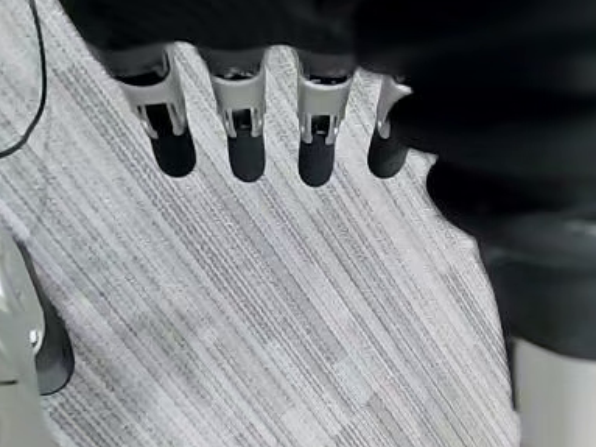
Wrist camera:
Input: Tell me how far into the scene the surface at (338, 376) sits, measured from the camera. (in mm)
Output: 715 millimetres
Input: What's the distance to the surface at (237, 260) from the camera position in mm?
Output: 666 millimetres
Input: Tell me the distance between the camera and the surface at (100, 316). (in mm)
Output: 604 millimetres
